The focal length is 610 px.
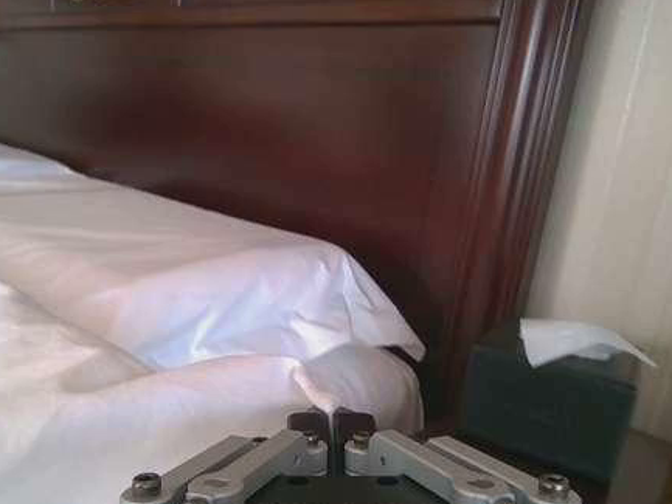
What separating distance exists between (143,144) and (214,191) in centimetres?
23.3

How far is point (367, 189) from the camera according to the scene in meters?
0.845

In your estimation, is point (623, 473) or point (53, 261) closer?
point (623, 473)

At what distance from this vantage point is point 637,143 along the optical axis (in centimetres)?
67.5

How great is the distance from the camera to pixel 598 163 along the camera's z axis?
27.58 inches

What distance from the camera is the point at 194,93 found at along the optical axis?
1.066 meters

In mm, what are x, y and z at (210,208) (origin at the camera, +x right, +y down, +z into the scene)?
(-223, -77, 1071)

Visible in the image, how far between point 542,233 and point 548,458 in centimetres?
32.8

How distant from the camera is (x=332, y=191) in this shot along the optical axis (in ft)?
2.906

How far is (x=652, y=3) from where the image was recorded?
0.654 m

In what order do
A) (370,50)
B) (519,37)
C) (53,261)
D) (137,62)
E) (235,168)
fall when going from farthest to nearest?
(137,62), (235,168), (370,50), (519,37), (53,261)

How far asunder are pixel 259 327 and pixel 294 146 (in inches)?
15.12

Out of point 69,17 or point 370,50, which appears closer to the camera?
point 370,50

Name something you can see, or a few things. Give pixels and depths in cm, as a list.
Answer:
- dark tissue box (553, 403): 46.9 cm
- pillow (121, 272): 54.0 cm
- dark wood headboard (277, 79): 93.3 cm

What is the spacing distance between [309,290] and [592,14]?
16.49 inches

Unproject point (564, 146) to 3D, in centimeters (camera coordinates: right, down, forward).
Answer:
(26.0, -12.0, 71.8)

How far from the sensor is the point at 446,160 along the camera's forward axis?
75.9 cm

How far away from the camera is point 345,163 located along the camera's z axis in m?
0.866
